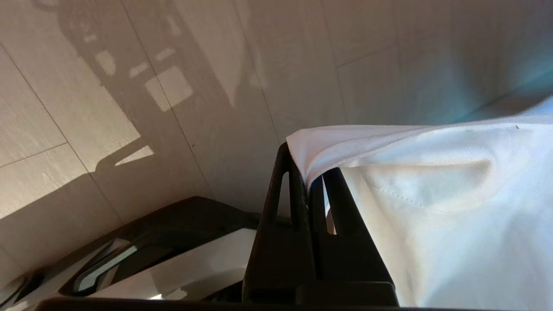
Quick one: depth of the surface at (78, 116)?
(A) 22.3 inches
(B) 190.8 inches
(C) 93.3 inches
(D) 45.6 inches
A

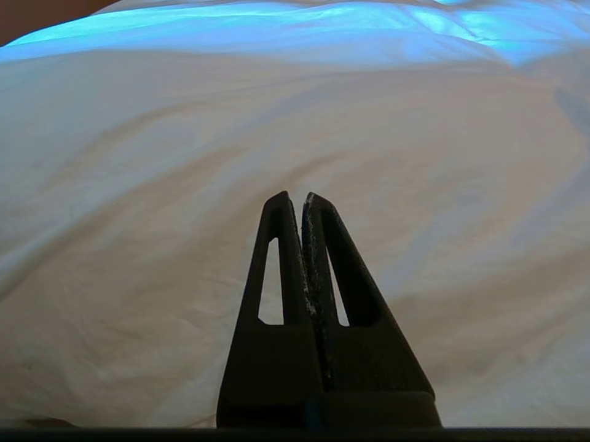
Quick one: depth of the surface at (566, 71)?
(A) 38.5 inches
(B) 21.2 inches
B

